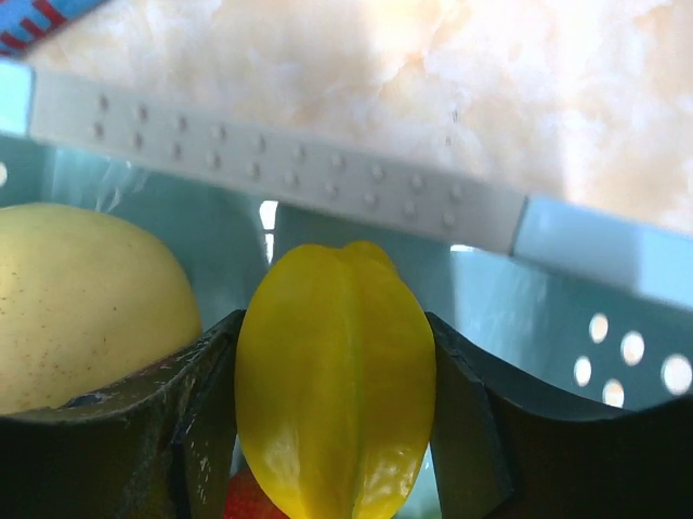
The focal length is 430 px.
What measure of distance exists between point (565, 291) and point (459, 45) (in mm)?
91

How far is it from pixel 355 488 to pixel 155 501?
43 millimetres

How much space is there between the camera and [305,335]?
0.10 metres

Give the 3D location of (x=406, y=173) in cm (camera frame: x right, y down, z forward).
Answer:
(0.9, -1.4, 6.5)

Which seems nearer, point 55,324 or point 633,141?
point 55,324

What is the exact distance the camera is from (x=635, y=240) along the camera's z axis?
0.07m

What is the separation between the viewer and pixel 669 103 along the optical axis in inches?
5.50

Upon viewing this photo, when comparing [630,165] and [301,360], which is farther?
[630,165]

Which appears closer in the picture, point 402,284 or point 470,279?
point 402,284

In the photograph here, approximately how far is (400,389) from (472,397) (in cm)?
2.0

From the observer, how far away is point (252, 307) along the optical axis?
0.377 feet

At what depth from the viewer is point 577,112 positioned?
0.463 ft

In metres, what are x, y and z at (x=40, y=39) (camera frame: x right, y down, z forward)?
(-0.101, -0.074, 0.139)

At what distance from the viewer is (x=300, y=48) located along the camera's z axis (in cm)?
14.0

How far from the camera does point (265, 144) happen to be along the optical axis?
0.07 meters

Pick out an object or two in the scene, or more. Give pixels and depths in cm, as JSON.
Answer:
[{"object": "pale lemon", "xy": [81, 303], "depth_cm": 9.2}, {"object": "ridged yellow fruit", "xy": [336, 378], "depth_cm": 9.7}]

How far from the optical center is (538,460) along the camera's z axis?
0.06 meters

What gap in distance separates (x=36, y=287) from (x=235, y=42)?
9.8cm
